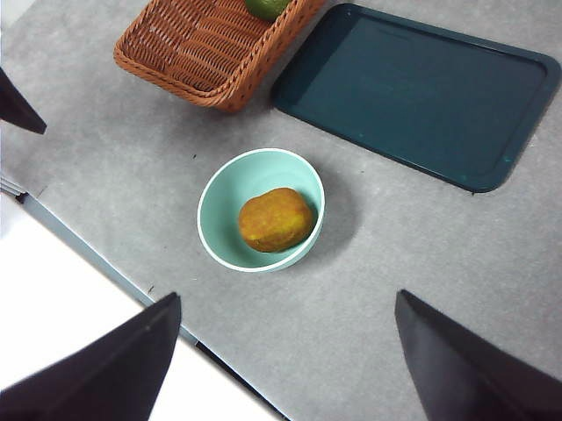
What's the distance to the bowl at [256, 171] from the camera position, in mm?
~395 mm
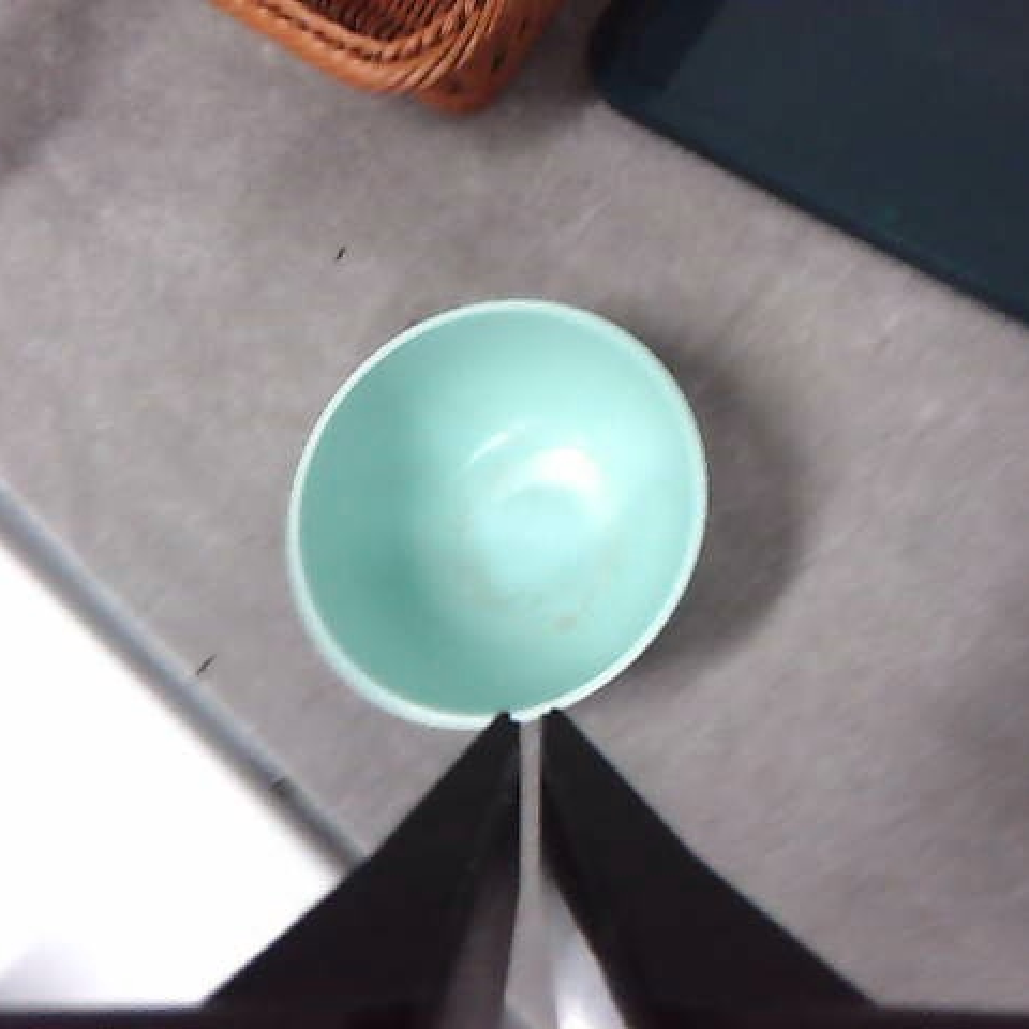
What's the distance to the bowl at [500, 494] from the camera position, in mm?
~322 mm
